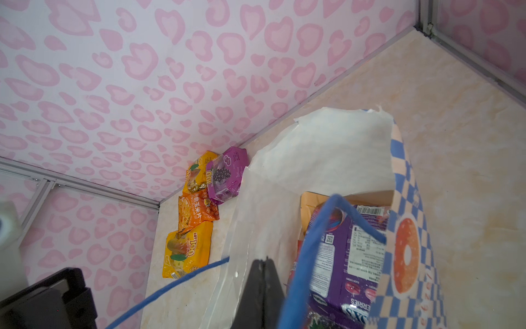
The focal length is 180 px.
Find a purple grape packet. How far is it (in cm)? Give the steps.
Location: (225, 169)
Opposite edges: (214, 202), (234, 146)
Size in pixels = √((234 − 214)² + (202 − 146)²) = 59 px
True size ≈ 18.2 cm
Distance = focal length × true size / size in pixels = 180 × 18.2 / 59 = 55.5 cm
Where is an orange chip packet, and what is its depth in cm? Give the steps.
Location: (198, 210)
Opposite edges: (178, 215), (215, 204)
Size in pixels = √((215 − 178)² + (215 − 204)²) = 39 px
True size ≈ 13.6 cm
Distance = focal length × true size / size in pixels = 180 × 13.6 / 39 = 62.8 cm
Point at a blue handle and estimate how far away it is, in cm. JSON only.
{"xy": [293, 314], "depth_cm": 6.3}
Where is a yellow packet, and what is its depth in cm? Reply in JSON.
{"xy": [187, 249], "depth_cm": 56.8}
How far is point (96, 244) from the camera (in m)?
0.723
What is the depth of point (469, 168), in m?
0.297
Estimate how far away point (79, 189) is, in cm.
73.8
